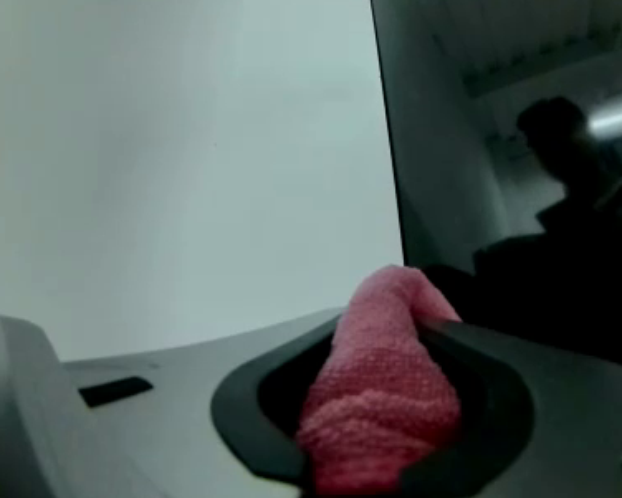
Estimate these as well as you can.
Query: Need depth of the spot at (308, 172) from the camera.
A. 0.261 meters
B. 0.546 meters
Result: A
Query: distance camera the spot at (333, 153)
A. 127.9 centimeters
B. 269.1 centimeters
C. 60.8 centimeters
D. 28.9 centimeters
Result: D
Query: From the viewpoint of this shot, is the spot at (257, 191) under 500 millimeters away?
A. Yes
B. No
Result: A
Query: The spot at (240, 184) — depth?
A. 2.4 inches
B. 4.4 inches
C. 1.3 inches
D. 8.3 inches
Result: D
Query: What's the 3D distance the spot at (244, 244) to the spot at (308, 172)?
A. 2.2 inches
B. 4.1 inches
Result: B
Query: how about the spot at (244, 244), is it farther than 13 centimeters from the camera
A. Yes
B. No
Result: A
